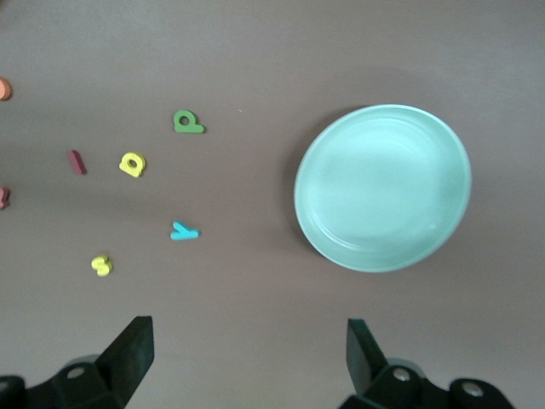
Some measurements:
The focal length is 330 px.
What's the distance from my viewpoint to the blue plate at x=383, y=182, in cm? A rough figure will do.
Approximately 39 centimetres
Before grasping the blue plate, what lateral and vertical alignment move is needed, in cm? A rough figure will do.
14 centimetres right; 6 centimetres up
